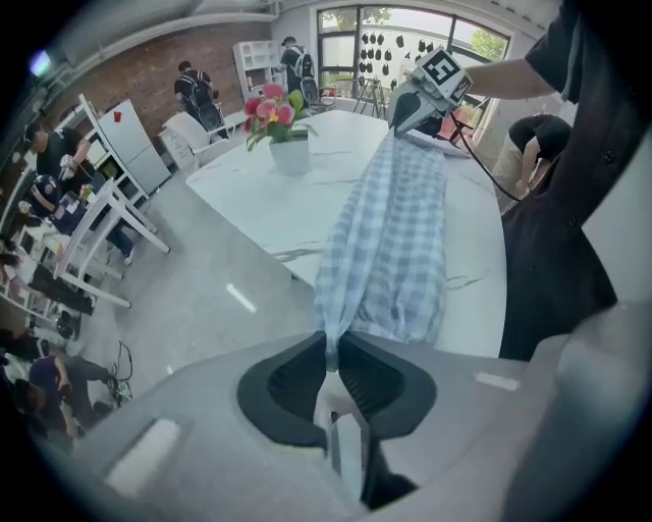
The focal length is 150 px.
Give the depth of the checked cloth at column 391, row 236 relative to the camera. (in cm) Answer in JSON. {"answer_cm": 18.9}
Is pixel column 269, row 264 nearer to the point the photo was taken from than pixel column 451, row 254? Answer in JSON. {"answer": false}
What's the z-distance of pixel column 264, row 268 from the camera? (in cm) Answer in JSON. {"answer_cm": 99.2}
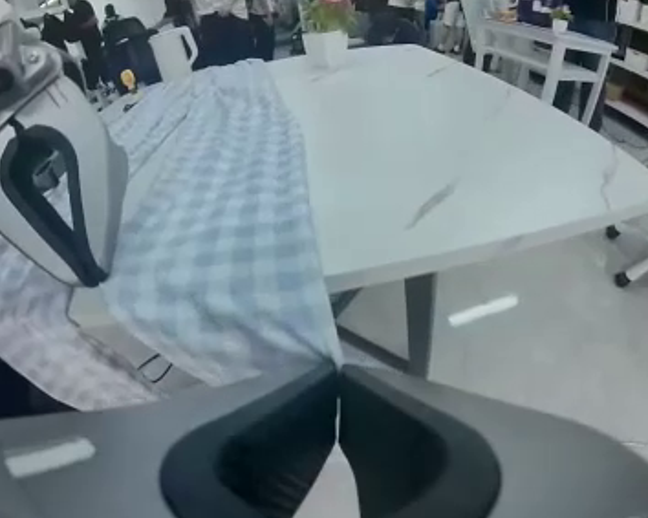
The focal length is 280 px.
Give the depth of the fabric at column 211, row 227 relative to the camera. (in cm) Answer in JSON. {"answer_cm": 17.0}
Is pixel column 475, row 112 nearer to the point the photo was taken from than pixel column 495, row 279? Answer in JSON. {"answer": true}
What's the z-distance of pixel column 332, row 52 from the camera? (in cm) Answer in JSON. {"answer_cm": 44.8}
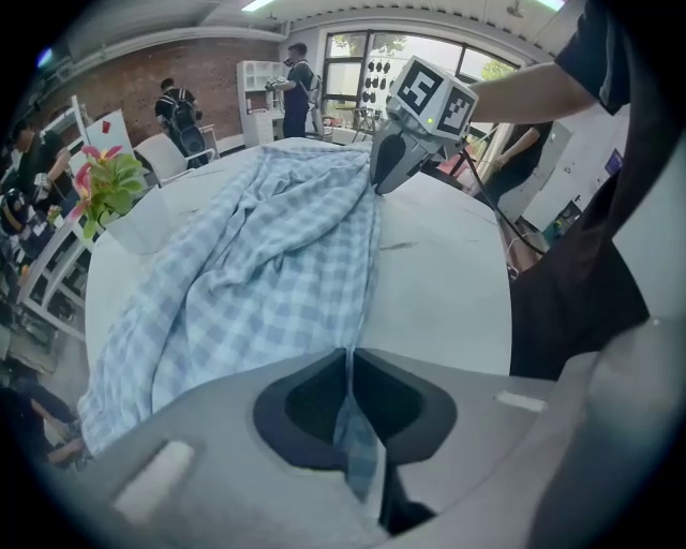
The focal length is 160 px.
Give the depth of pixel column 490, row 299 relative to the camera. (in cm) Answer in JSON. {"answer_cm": 14.6}
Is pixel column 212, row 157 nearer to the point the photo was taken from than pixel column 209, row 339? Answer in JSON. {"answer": false}
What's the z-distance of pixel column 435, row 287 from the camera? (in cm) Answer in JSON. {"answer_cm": 14.7}
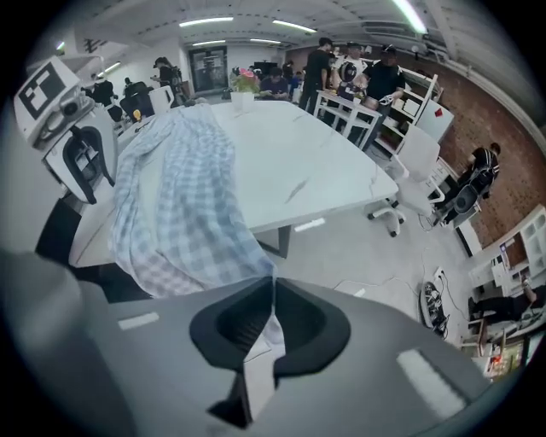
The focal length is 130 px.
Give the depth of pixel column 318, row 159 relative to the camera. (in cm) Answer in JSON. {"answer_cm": 23.3}
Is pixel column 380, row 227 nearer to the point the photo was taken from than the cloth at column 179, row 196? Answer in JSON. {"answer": false}
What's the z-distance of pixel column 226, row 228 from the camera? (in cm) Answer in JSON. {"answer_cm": 13.5}
